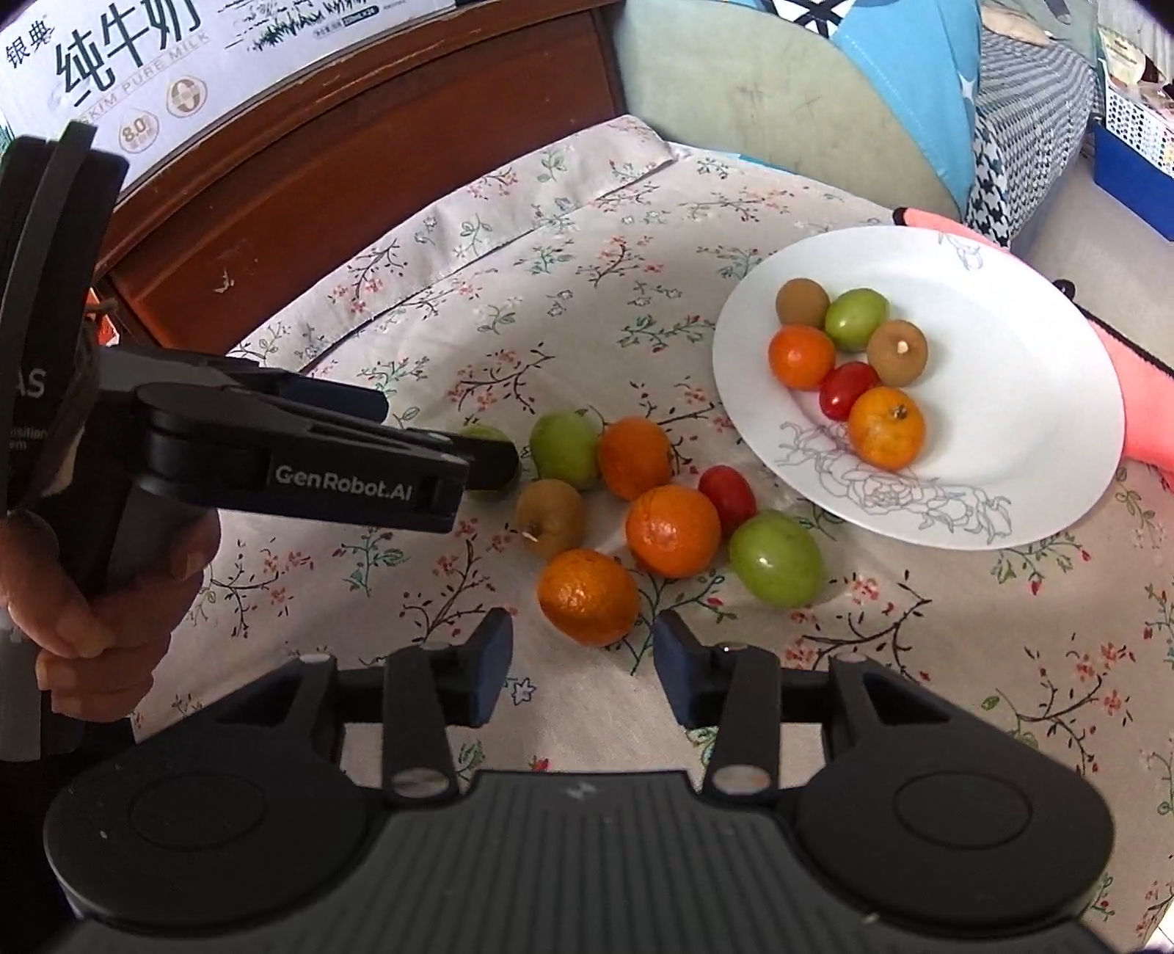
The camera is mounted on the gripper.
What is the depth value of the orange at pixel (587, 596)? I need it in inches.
The camera is 6.6 in from the orange at pixel (587, 596).
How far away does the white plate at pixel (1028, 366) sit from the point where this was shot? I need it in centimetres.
19.2 cm or so.
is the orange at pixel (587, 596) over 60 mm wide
No
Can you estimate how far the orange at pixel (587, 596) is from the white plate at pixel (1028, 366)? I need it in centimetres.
They're about 23.6 cm apart.
